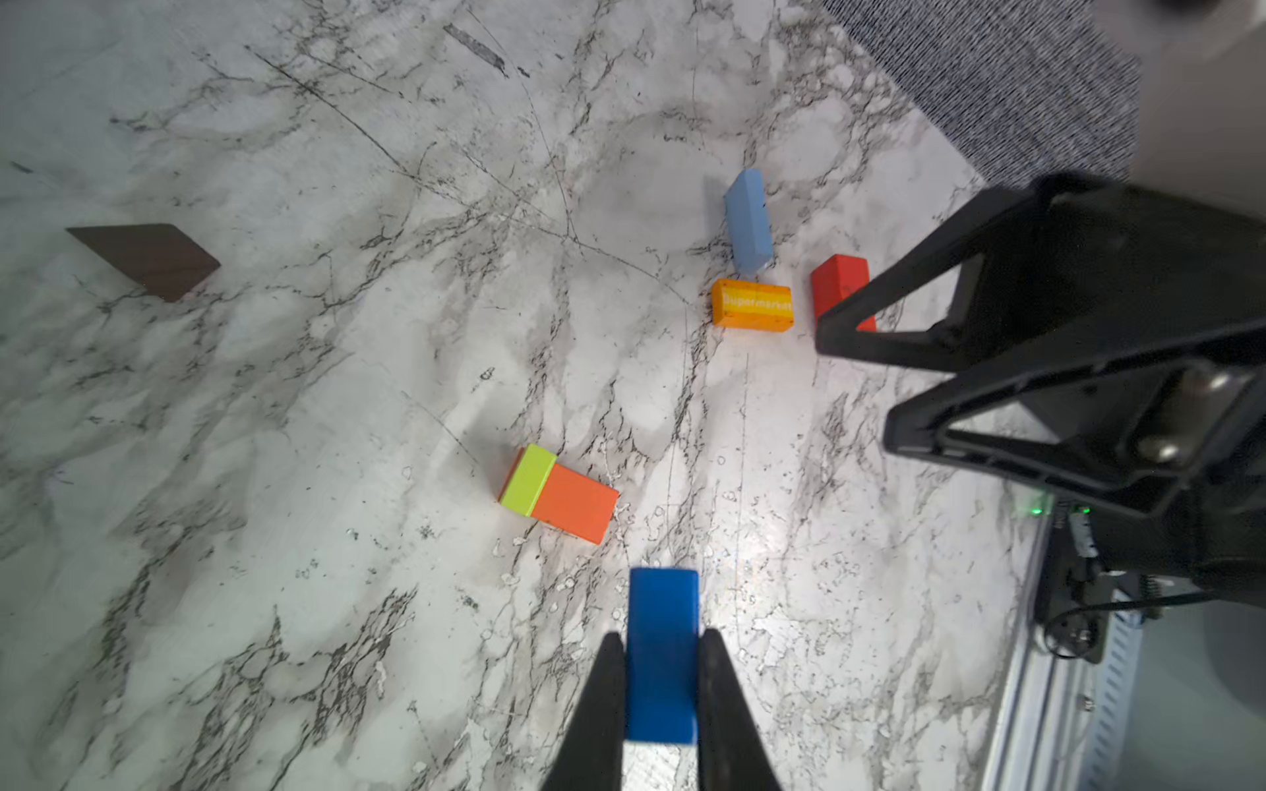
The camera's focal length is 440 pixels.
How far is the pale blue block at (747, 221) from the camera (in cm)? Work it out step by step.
Physical span ≈ 6.6 cm
Opposite edges: (740, 173), (756, 271)
Span in the image = √((756 - 740)² + (271 - 173)²) = 99 px
Distance = focal length × physical span / span in the image = 440 × 6.6 / 99 = 29.3 cm
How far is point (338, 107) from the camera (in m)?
0.255
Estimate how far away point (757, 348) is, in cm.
31.8
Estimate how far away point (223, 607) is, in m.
0.199
